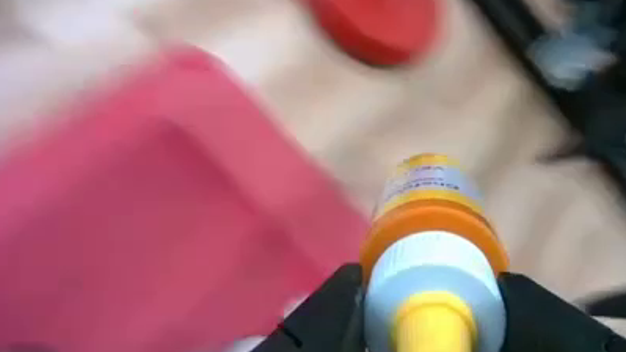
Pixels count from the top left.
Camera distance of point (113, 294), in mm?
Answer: About 297 mm
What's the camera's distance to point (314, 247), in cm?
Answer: About 36.1 cm
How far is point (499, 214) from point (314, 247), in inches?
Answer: About 7.9 in
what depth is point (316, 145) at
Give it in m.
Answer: About 0.398 m
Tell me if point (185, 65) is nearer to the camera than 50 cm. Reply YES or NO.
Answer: YES
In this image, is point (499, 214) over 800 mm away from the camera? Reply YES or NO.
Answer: NO
